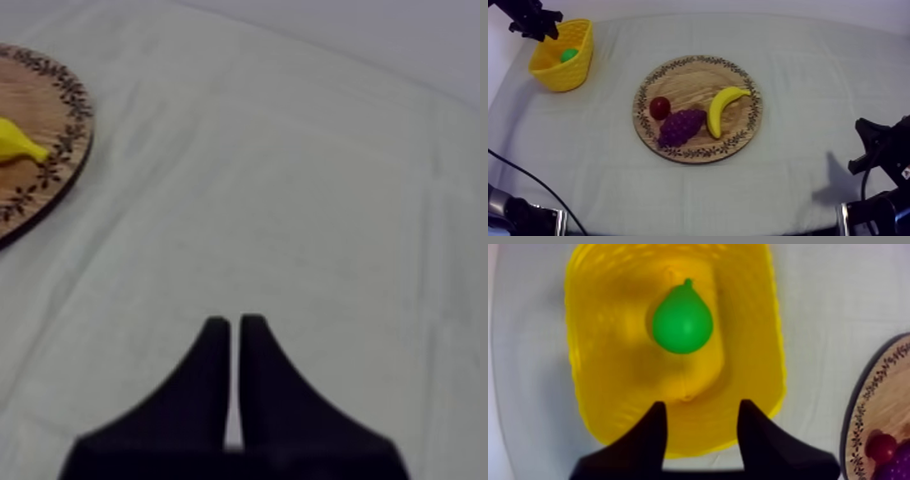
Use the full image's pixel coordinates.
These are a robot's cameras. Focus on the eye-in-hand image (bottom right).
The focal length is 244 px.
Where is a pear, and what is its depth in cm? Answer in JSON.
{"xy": [682, 319], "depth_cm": 23.9}
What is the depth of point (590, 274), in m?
0.21
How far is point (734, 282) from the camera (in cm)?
26.0
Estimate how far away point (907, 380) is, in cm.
31.4
